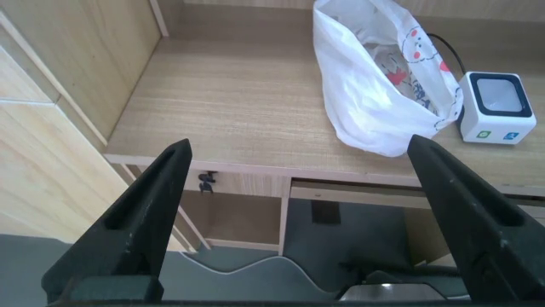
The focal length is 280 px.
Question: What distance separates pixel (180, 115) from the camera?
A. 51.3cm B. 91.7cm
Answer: A.

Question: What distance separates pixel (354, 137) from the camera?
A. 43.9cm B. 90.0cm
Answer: A.

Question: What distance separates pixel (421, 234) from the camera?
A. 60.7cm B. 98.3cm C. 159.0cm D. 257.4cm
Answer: B.

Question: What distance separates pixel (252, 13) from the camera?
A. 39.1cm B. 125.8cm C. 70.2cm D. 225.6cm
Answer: C.

